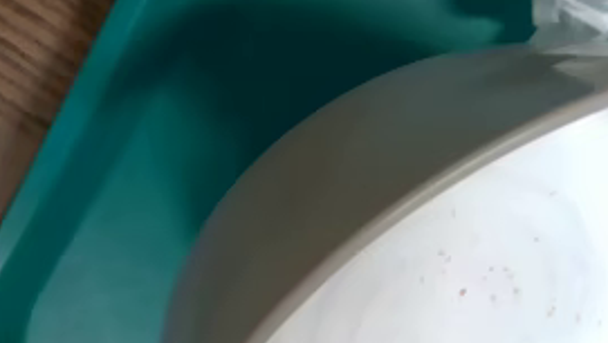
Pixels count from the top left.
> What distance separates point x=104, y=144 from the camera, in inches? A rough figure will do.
The camera is 5 in from point x=104, y=144.
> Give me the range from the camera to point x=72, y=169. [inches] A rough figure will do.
5 in, roughly.
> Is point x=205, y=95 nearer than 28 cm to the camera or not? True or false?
true
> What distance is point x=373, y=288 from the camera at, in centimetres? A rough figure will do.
13 cm.
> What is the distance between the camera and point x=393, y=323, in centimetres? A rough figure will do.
The depth is 13 cm.
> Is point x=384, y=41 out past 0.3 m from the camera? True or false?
false
